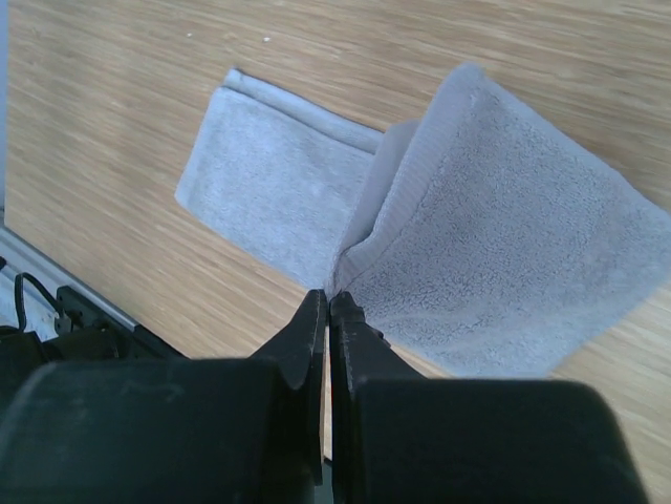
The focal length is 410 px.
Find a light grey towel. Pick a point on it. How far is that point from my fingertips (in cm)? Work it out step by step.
Where the fingertips would meet: pixel (329, 301), depth: about 14.9 cm
Light grey towel: pixel (278, 167), depth: about 32.8 cm
Ahead = object depth - fingertip depth = 32.8 - 14.9 = 17.9 cm
Right of the fingertips: about -4.4 cm
Down from the fingertips: about -8.5 cm
Straight-line distance = sqrt(ahead^2 + right^2 + down^2) = sqrt(17.9^2 + (-4.4)^2 + (-8.5)^2) = 20.3 cm
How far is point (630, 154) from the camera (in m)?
0.22
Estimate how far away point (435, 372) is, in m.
0.29
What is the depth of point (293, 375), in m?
0.07
